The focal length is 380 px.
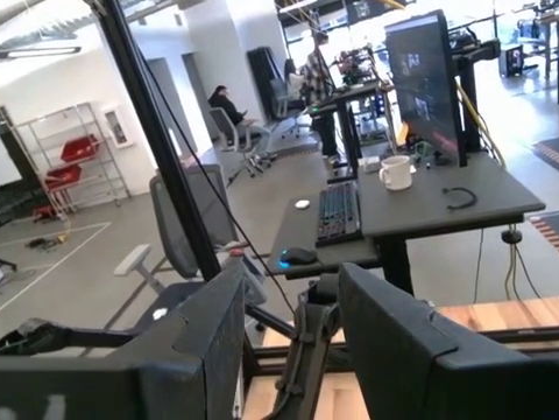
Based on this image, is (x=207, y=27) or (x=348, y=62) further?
(x=207, y=27)

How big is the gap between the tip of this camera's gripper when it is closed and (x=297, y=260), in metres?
1.113

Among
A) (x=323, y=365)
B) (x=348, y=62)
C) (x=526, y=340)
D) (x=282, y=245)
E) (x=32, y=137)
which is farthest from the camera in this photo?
(x=32, y=137)

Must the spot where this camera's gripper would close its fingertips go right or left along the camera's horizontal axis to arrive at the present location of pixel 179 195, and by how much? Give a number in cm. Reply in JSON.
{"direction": "left", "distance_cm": 18.6}

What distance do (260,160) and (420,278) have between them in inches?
132.07

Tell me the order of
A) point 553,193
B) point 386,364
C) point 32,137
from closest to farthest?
point 386,364, point 553,193, point 32,137

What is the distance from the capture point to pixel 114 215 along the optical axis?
518.5 cm

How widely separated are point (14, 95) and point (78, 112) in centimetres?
84.3

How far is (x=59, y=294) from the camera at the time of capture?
3.545 meters

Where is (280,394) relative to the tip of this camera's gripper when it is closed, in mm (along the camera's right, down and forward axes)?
(-4, 210, 356)

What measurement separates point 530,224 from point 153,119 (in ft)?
9.623

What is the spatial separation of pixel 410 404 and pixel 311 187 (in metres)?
4.153

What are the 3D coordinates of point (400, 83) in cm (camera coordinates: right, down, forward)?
(41.6, -43.8, 132.7)

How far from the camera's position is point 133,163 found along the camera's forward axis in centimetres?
546.8

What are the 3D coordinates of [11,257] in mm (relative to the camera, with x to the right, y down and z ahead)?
(-3604, 634, 4826)

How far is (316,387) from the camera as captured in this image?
462mm

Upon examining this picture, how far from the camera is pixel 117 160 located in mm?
5421

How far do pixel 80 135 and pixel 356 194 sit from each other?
16.532ft

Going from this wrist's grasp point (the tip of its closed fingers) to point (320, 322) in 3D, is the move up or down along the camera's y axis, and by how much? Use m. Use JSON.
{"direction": "down", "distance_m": 0.128}

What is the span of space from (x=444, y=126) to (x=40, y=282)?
168.04 inches

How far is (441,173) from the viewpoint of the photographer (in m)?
1.340

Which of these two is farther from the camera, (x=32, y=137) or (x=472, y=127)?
(x=32, y=137)

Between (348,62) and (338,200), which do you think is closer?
(338,200)

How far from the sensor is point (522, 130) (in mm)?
4416

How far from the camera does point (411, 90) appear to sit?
122.7cm

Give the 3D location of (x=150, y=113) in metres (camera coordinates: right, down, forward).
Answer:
(-0.206, -0.154, 0.592)

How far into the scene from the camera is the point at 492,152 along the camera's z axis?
142.1 centimetres
